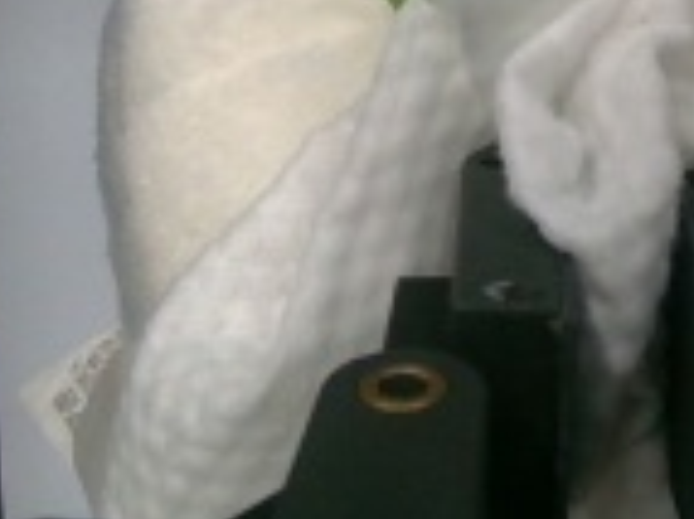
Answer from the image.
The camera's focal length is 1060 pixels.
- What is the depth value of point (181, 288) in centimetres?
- About 10.0 centimeters.
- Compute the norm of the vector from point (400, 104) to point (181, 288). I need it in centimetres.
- About 2.6 centimeters.
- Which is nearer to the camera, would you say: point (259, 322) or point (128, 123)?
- Point (259, 322).
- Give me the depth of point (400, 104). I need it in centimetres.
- About 9.5 centimeters.
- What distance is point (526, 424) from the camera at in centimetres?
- About 7.6 centimeters.
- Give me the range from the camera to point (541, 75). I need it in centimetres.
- About 9.0 centimeters.
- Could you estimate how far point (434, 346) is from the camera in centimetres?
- About 8.1 centimeters.
